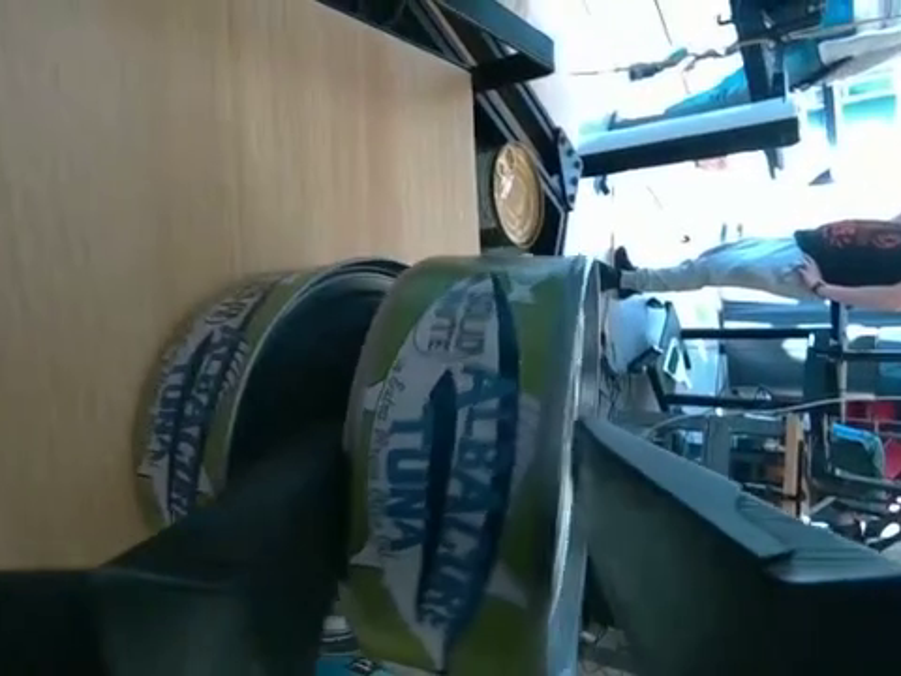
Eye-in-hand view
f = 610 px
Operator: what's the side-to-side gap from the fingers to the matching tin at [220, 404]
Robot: 0.044m left.
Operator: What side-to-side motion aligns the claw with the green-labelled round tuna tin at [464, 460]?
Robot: 0.003m left.
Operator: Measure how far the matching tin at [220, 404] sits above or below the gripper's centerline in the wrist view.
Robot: 0.007m up.
